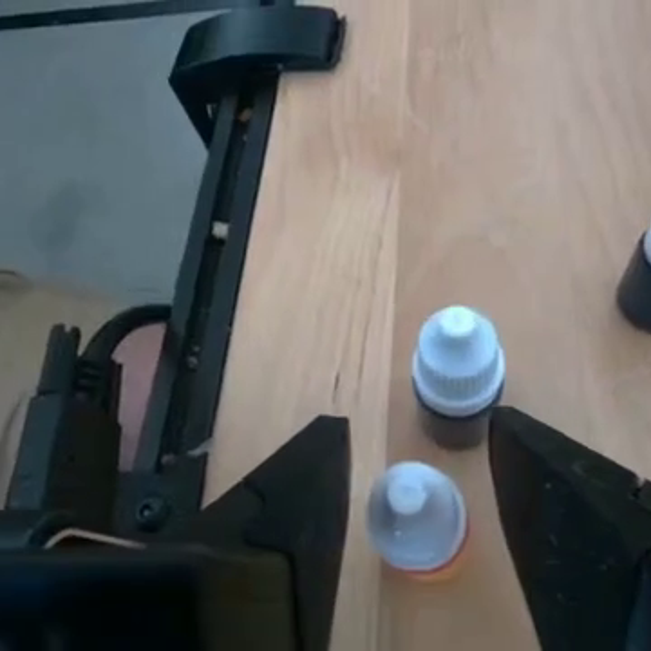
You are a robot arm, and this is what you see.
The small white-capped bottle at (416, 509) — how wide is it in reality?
1.8 centimetres
